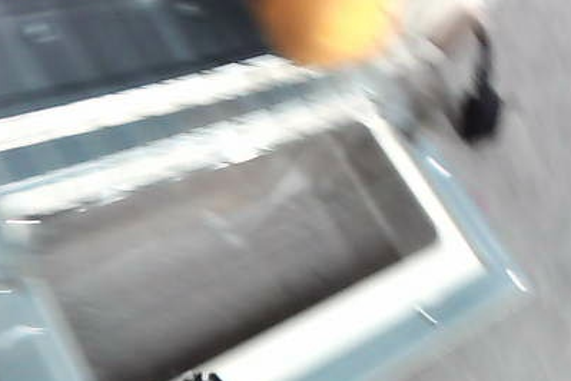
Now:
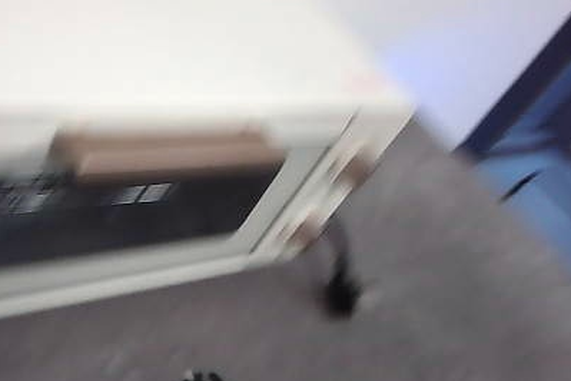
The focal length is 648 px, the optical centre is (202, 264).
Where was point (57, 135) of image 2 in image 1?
out of view
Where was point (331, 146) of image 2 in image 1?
out of view
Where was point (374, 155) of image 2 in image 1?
out of view
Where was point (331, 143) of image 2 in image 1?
out of view
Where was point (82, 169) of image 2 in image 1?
out of view
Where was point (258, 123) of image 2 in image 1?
out of view
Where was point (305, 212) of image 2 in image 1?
[464, 0]
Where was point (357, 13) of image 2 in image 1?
out of view
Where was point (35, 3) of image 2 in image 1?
out of view
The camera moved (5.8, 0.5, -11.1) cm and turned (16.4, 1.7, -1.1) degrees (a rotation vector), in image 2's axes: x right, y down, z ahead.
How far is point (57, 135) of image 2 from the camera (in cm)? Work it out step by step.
In image 1: out of view, so can't triangulate
Depth ≈ 31.1 cm
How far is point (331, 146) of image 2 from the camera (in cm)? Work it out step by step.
In image 1: out of view, so can't triangulate
Depth ≈ 44.7 cm
